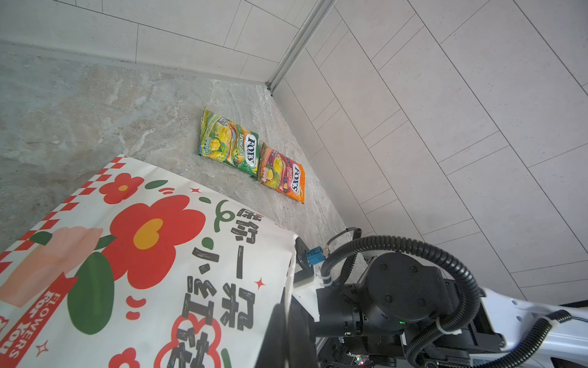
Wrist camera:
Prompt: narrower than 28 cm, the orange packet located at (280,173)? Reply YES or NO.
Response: YES

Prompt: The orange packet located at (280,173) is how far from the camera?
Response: 60.5 cm

